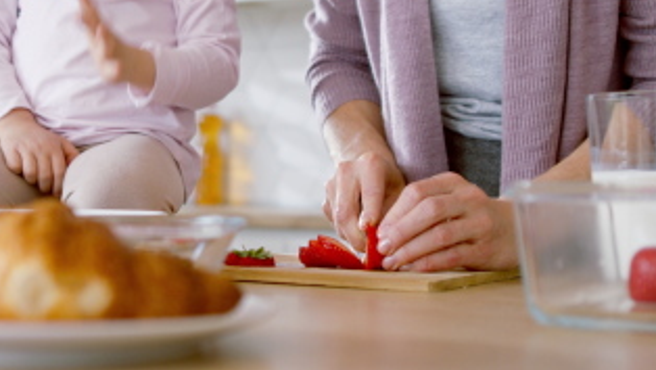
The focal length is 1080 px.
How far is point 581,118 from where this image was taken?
1.44 m

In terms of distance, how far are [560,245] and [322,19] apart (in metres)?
1.11

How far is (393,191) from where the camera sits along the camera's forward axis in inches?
50.9

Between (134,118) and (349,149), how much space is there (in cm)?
30

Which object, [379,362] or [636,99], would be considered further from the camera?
[636,99]

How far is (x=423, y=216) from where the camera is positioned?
3.14 ft

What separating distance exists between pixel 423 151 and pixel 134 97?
15.8 inches

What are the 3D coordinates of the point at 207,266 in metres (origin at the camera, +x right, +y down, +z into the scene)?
(-0.07, 0.05, 0.62)

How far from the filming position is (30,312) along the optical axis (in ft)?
1.40

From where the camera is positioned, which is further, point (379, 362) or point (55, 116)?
point (55, 116)

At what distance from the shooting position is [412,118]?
1.48 metres

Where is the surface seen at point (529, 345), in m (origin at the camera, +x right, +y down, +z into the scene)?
(0.10, 0.08, 0.54)

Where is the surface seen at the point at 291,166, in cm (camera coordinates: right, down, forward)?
(-11, -6, 321)

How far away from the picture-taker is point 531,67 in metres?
1.41

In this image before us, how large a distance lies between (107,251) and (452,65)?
3.74 ft

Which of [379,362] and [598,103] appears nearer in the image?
[379,362]

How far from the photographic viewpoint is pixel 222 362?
471 mm

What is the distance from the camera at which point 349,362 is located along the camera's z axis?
48 cm

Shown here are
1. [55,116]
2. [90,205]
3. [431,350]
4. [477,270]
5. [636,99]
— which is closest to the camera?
[431,350]

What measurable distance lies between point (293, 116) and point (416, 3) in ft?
5.72

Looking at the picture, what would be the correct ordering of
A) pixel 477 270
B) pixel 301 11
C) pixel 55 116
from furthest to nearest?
pixel 301 11 > pixel 55 116 > pixel 477 270

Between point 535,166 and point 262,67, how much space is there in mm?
1953

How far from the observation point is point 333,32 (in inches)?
64.9
